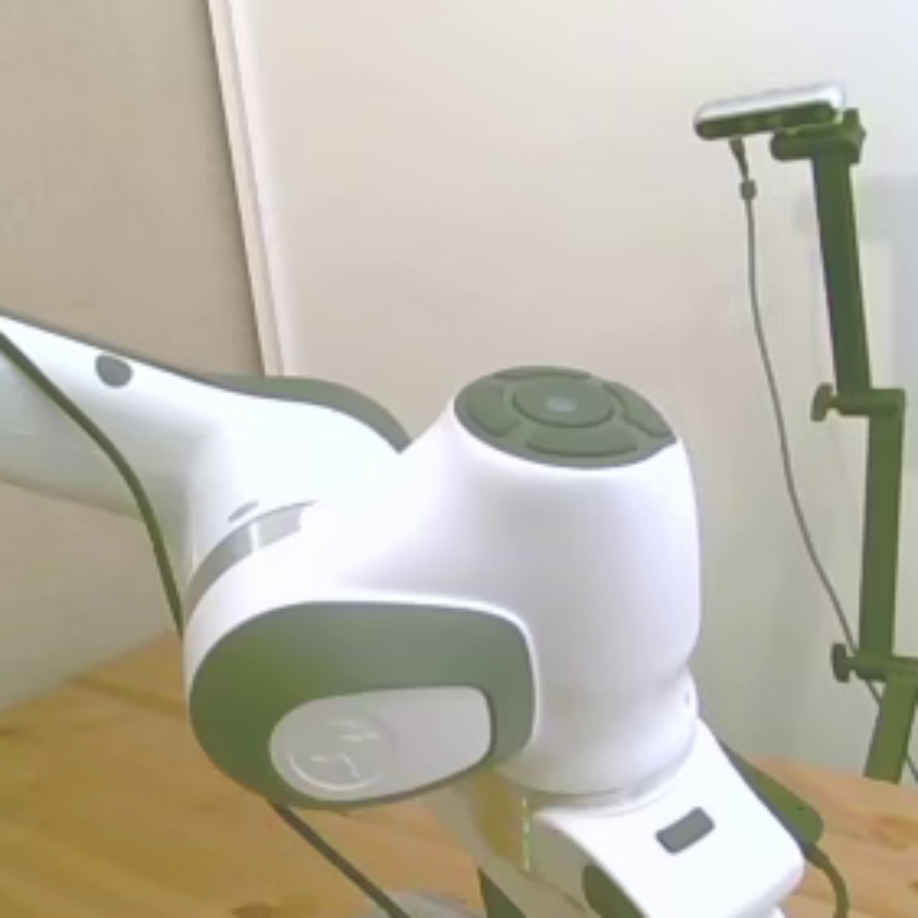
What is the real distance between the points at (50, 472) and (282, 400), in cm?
9.0
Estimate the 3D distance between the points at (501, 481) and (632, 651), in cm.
7.3
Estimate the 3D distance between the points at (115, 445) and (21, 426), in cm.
3.5
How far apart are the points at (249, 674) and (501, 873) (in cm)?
21.8
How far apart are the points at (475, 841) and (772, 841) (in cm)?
15.8
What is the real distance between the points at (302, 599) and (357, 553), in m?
0.022
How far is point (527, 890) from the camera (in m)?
0.536
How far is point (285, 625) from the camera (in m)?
0.388
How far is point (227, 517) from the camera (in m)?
0.443
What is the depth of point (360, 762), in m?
0.402
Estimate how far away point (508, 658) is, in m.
0.394
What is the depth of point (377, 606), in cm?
38.9
